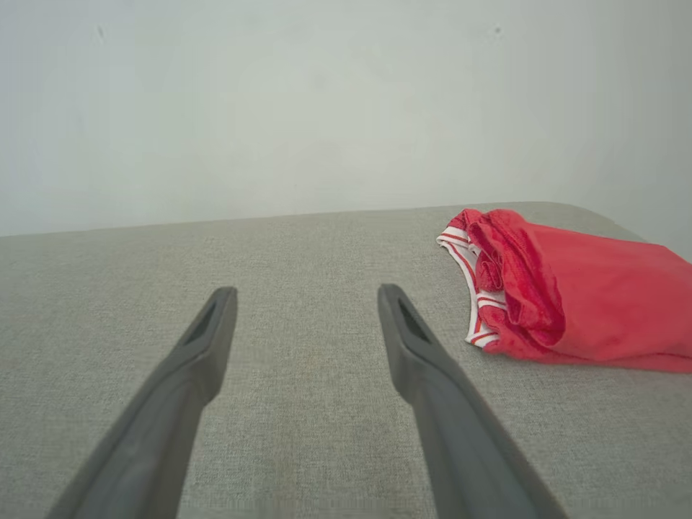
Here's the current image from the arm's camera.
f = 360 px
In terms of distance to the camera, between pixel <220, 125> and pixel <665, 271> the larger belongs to pixel <220, 125>.
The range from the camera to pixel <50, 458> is eighteen centimetres.
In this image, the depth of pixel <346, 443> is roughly nineteen centimetres.
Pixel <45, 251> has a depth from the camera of forty centimetres.
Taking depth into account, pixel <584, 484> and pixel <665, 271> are nineteen centimetres apart.
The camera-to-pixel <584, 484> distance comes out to seventeen centimetres.
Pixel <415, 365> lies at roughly eight centimetres from the camera.
